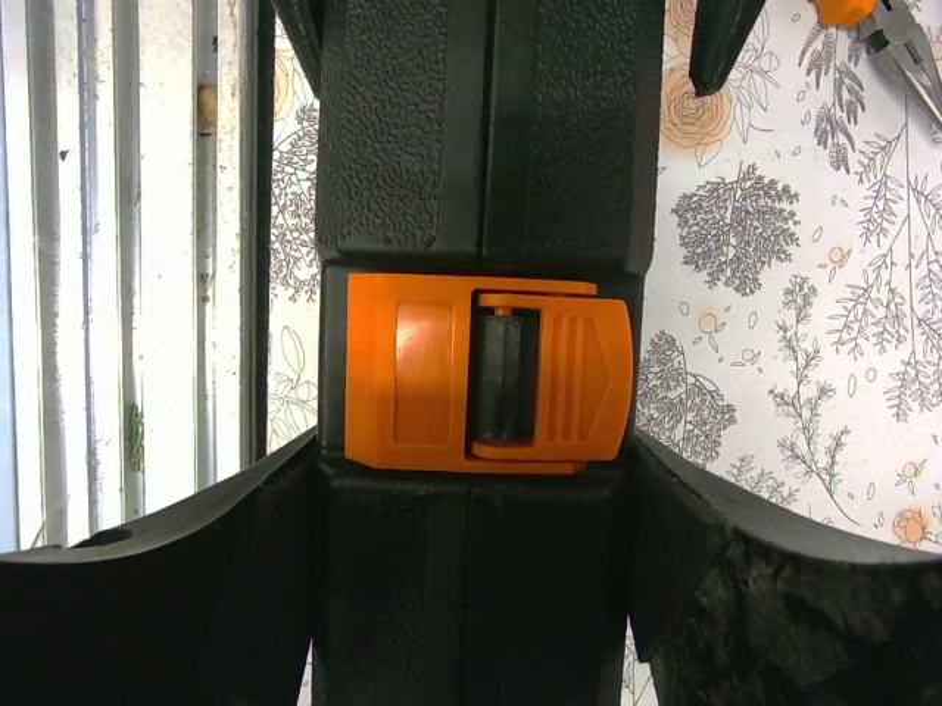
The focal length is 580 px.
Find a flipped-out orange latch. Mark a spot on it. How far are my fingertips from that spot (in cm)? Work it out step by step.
Where the fingertips would meet: at (473, 431), depth ≈ 14.9 cm
Flipped-out orange latch: at (409, 322), depth ≈ 10.5 cm
Ahead = object depth − fingertip depth = 10.5 − 14.9 = -4.4 cm
Right of the fingertips ≈ -1.1 cm
Down from the fingertips ≈ -2.5 cm
Distance = √(ahead² + right² + down²) = √((-4.4)² + (-1.1)² + (-2.5)²) = 5.2 cm
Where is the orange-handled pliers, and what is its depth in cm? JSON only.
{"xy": [894, 37], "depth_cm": 25.0}
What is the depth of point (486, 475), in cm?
11.0
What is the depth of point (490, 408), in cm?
10.6
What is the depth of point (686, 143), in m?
0.258
